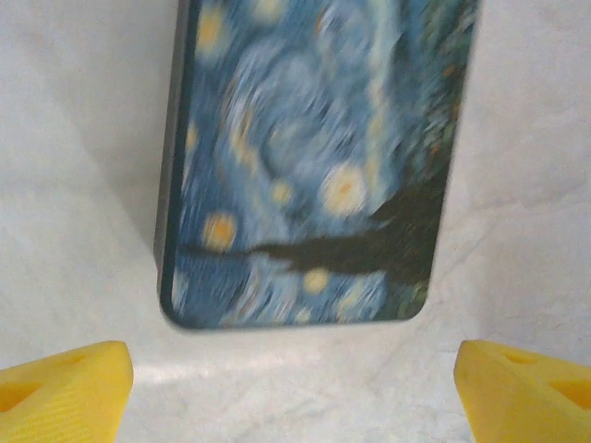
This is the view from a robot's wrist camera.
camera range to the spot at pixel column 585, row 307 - 38.4 cm.
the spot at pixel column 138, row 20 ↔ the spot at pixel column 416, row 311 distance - 20.0 cm.
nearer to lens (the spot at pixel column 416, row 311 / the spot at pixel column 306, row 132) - The spot at pixel column 306, row 132.
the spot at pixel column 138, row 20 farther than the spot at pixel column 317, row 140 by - 3.4 cm.
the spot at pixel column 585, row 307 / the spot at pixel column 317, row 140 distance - 40.8 cm.
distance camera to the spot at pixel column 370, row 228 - 16.1 cm.
